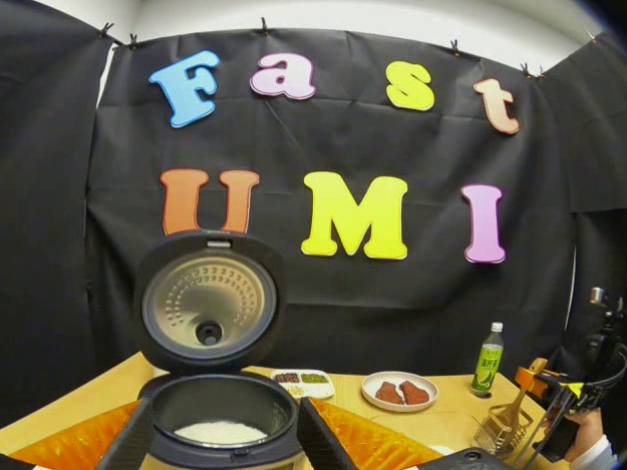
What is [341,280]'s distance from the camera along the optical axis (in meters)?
0.98

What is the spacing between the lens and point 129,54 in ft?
3.12

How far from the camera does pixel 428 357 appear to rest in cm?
98.3

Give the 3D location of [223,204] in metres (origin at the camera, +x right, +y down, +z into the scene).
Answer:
(-0.279, -0.110, 0.969)

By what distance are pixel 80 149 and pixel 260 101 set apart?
2.099ft

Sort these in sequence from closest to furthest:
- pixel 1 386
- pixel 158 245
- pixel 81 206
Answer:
pixel 158 245, pixel 1 386, pixel 81 206

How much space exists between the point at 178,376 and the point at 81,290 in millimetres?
708

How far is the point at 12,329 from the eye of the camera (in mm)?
550

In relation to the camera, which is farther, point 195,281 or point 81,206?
point 81,206

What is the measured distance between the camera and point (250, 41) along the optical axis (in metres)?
1.01

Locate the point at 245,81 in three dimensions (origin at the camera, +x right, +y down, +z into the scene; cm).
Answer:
(-20.5, -62.6, 100.2)

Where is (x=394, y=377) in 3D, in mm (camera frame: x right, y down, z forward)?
(235, 410, 750)

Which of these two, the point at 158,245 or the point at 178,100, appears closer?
the point at 158,245

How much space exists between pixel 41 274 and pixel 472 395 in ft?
4.15

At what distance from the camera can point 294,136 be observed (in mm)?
1013

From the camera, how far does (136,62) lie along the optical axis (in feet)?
3.13

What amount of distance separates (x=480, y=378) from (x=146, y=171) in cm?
120.8

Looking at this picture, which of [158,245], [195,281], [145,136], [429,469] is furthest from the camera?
[145,136]

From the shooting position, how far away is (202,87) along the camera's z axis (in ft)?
3.22

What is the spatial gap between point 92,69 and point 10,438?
1.28 meters

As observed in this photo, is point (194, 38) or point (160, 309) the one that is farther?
point (194, 38)

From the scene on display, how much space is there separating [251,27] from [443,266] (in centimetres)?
122.7

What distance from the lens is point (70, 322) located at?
2.494ft
